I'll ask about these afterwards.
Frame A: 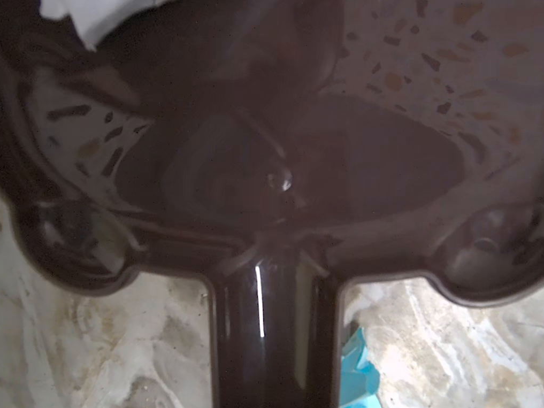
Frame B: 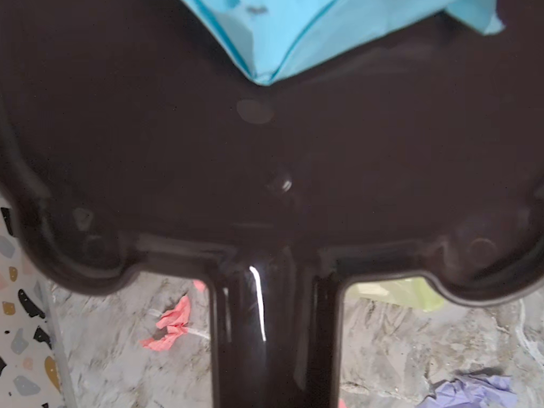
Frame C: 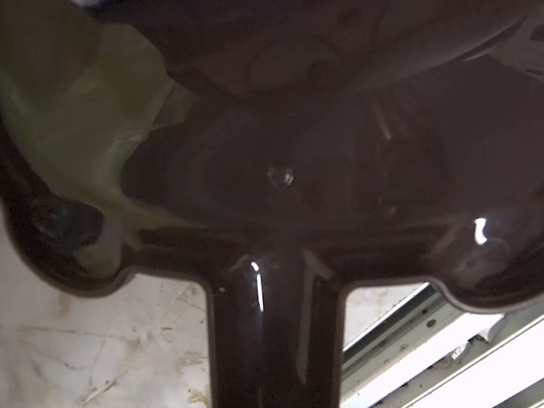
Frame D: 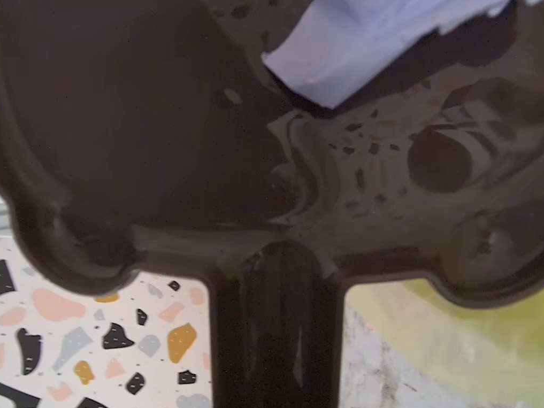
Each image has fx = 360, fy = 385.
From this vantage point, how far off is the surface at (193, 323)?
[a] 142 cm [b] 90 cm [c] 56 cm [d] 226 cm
[c] 56 cm
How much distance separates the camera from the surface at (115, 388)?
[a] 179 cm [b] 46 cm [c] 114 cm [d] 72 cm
[b] 46 cm
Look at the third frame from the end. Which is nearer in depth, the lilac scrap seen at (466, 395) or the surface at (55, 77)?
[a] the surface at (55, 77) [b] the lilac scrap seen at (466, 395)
[a] the surface at (55, 77)
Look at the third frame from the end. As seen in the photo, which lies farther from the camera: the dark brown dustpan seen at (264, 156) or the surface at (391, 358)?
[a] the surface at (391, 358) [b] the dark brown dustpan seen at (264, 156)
[a] the surface at (391, 358)
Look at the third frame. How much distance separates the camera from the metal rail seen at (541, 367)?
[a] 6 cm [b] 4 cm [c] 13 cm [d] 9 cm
[c] 13 cm
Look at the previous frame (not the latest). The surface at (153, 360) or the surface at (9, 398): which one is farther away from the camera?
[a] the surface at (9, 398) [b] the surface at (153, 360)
[a] the surface at (9, 398)
